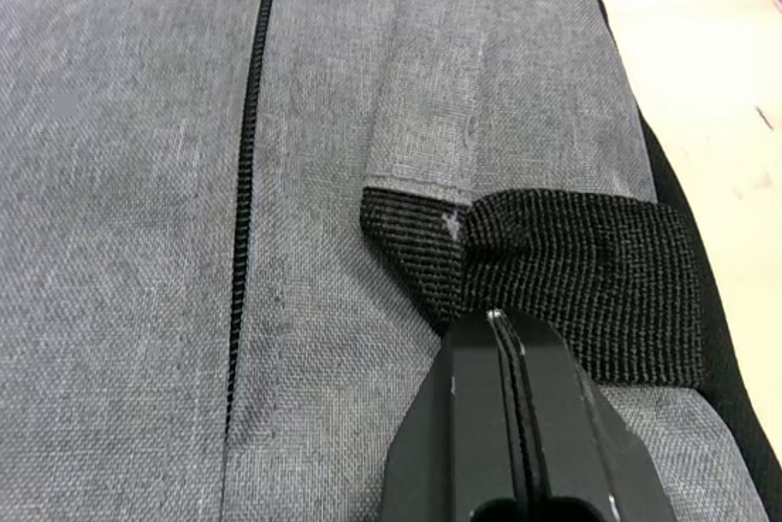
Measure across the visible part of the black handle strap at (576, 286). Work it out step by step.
Real size ~ 5.7 cm
Edges: (397, 272), (698, 297)
Size in the image = sqrt((698 - 397)**2 + (297 - 272)**2) = 302 px
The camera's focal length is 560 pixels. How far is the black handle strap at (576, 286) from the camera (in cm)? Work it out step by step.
Depth = focal length * real size / size in the image = 560 * 5.7 / 302 = 10.6 cm
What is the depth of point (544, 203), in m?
0.113
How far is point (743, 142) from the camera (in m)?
0.178
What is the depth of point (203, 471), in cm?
7.9
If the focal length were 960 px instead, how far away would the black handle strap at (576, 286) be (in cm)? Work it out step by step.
Depth = focal length * real size / size in the image = 960 * 5.7 / 302 = 18.1 cm
